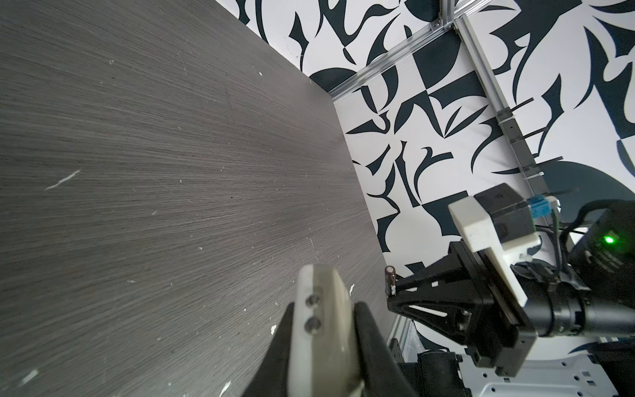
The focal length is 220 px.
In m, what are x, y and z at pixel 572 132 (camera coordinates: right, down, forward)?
(0.631, -0.136, 0.564)

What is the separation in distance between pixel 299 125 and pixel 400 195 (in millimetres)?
430

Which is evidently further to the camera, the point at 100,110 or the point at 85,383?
the point at 100,110

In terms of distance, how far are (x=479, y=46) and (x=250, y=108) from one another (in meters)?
0.670

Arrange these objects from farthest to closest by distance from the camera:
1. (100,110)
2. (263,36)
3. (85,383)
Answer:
(263,36)
(100,110)
(85,383)

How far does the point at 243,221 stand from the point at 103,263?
0.140 metres

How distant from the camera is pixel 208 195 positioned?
0.261 meters

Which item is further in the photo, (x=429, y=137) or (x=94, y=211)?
(x=429, y=137)

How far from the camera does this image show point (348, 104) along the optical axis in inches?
33.24

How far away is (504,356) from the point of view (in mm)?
180

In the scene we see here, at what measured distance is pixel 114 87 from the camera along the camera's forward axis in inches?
8.41

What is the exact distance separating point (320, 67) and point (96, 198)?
67.5cm

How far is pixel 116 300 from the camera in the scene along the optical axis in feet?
0.550

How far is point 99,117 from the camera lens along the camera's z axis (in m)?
0.195

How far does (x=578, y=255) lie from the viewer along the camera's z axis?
18.5 cm

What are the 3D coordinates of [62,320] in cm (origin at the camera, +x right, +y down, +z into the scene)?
(-17.1, 7.9, 14.4)

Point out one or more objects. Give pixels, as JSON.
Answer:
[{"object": "remote control", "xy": [319, 326]}]

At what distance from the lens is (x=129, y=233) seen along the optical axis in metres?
0.187
